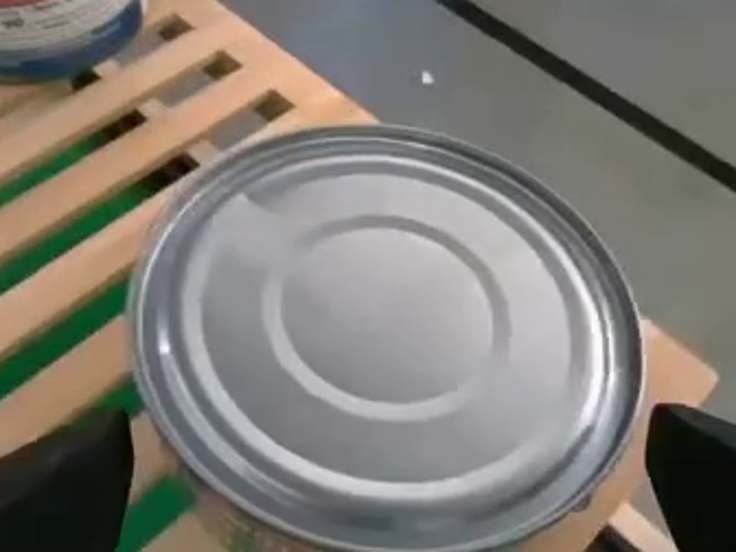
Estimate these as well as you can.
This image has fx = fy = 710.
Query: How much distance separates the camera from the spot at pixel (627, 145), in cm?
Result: ~181.2 centimeters.
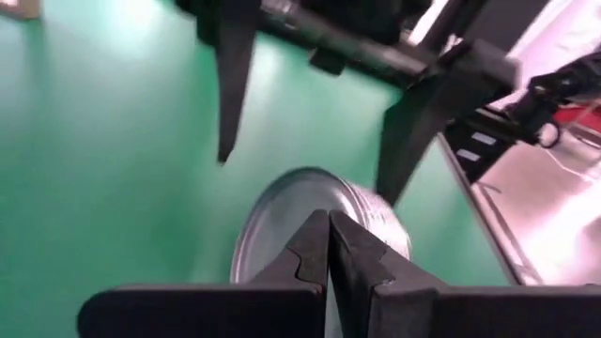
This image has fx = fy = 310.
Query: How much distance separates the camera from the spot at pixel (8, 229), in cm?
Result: ~14.7 centimeters.
